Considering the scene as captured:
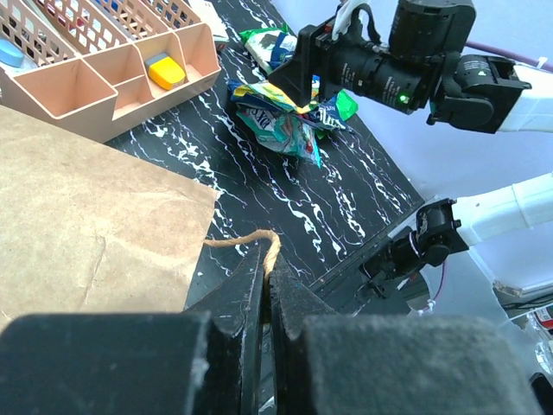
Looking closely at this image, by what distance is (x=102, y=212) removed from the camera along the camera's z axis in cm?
19.1

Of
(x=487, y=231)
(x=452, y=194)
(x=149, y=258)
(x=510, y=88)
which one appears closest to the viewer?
(x=149, y=258)

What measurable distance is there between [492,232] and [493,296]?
36.6 centimetres

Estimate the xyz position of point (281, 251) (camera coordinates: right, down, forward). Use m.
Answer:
(0.017, 0.063, 0.514)

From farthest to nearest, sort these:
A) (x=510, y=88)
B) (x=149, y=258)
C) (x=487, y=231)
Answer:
1. (x=487, y=231)
2. (x=510, y=88)
3. (x=149, y=258)

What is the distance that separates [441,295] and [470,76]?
472mm

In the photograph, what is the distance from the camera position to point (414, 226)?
73.7cm

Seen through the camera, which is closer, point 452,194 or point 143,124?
point 143,124

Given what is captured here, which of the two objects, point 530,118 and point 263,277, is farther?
point 530,118

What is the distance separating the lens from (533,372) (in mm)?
692

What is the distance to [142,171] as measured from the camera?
21.7 cm

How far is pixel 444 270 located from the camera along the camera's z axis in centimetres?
71.0

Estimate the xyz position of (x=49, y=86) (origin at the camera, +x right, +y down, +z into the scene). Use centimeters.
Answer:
(-25.2, -14.0, 38.2)

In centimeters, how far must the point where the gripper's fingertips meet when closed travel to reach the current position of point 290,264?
36.8

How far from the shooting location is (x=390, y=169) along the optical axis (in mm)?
801

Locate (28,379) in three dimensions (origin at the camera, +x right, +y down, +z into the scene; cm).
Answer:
(-2.1, 1.5, 2.9)

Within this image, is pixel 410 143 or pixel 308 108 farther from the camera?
pixel 410 143

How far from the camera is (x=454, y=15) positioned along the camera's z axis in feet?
0.980

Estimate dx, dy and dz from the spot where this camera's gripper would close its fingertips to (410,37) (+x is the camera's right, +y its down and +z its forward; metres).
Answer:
(0.136, -0.183, 0.170)

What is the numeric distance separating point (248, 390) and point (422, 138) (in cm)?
85.8

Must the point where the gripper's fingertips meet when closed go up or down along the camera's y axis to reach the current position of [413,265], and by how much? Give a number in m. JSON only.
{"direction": "down", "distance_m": 0.078}

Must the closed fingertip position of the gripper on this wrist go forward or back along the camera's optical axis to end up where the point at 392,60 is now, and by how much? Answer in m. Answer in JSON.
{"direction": "forward", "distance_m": 0.209}

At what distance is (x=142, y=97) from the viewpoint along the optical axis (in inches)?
19.18

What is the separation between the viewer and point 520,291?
2.467 ft

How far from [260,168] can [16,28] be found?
37.5 centimetres

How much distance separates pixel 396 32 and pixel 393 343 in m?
0.368

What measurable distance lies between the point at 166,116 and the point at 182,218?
378mm
